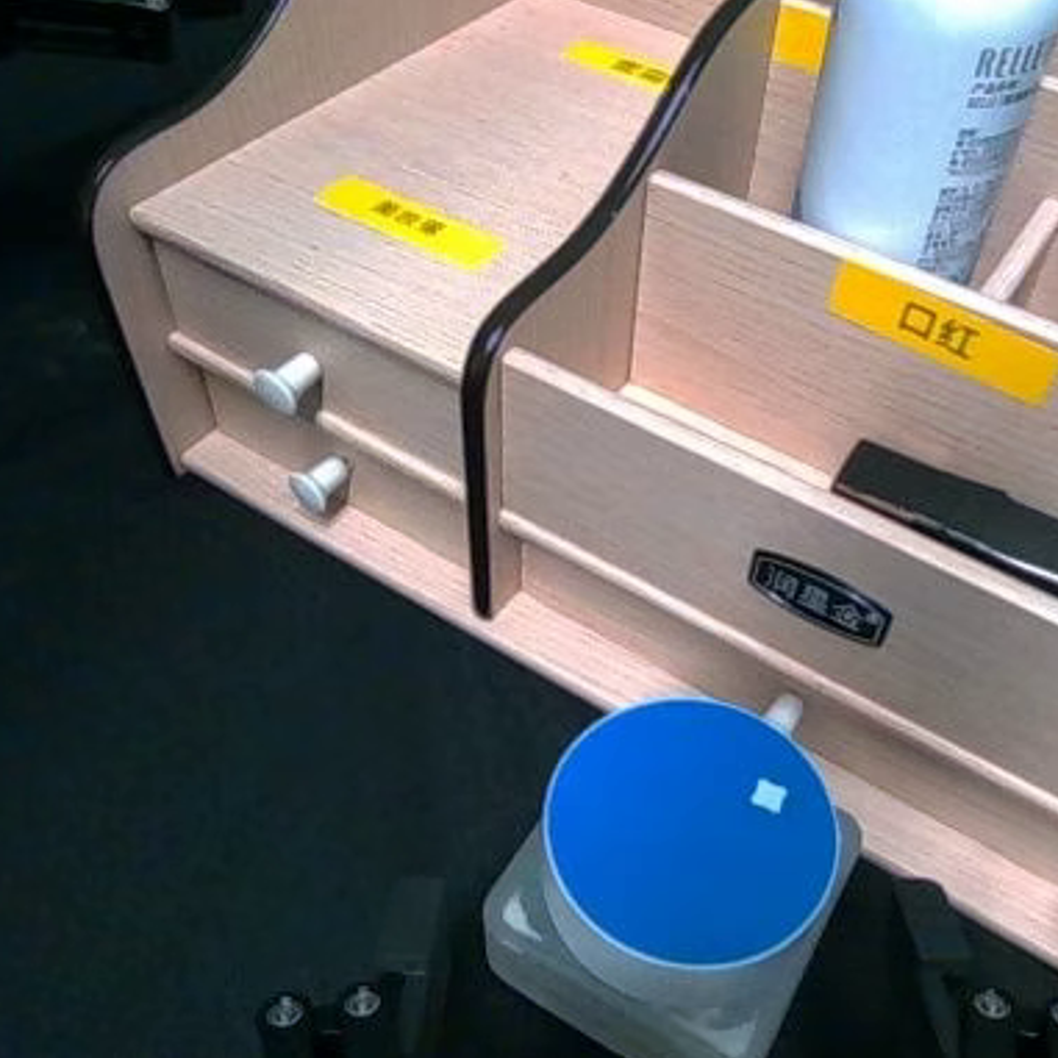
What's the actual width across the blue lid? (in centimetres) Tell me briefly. The blue lid: about 5.2 cm.
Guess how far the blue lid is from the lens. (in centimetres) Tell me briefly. The camera is 19.1 cm from the blue lid.
